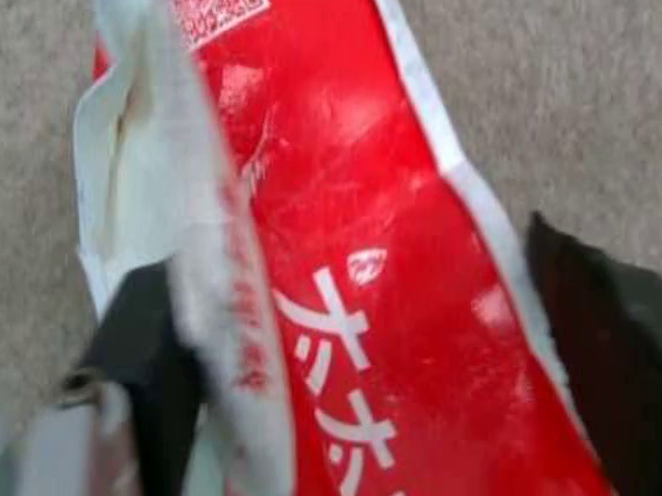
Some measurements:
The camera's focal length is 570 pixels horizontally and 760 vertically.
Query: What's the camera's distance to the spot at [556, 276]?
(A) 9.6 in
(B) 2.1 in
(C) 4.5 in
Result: C
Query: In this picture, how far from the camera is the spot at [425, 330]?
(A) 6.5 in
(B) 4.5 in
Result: B
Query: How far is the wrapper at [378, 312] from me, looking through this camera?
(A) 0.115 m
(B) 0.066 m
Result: A
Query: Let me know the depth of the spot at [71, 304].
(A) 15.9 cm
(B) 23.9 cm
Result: A
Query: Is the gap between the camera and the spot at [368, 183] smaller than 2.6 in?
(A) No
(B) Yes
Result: A
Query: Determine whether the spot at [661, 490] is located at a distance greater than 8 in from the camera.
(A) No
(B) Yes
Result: A
